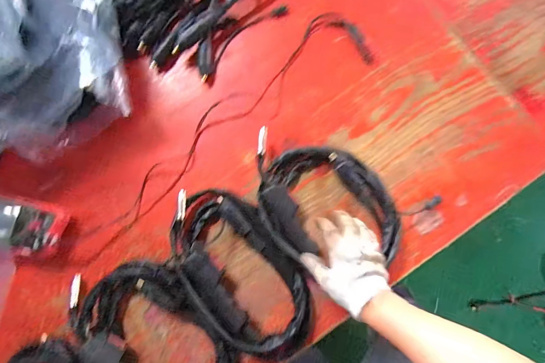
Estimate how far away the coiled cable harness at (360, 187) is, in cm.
63.6
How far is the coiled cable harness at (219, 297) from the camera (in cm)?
60.6
